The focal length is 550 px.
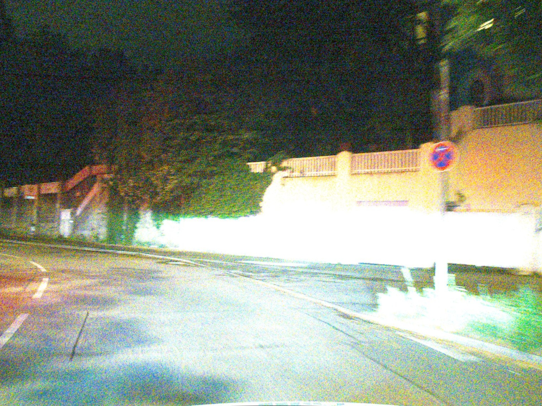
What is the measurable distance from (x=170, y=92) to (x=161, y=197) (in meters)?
5.00

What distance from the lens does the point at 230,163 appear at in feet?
77.5

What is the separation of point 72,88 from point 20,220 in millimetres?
9864

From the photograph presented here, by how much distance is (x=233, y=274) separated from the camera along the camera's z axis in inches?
608

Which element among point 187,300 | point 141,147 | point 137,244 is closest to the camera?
point 187,300

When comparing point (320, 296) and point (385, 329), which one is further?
point (320, 296)

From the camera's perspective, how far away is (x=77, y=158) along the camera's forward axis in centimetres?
3632

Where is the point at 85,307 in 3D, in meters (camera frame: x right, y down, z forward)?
(-2.99, 1.60, 8.84)

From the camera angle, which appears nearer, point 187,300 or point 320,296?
point 187,300

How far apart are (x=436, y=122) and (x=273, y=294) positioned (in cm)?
1161

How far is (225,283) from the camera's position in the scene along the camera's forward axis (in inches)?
503

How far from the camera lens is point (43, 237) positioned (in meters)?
36.2

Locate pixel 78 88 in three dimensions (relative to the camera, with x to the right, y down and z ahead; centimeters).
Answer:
(-1334, -754, 3785)

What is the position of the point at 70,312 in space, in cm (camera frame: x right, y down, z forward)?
(-303, 158, 832)

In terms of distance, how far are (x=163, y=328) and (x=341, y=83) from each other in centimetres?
1817

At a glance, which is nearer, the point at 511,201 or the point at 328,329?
the point at 328,329

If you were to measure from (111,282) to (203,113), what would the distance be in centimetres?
1367

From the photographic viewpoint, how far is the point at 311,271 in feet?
54.2

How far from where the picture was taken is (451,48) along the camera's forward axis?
23.3ft

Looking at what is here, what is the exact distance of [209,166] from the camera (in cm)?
2345

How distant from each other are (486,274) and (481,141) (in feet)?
15.7

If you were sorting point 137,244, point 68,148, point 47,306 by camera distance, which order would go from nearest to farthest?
point 47,306 < point 137,244 < point 68,148

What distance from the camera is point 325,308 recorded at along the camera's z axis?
9427 mm
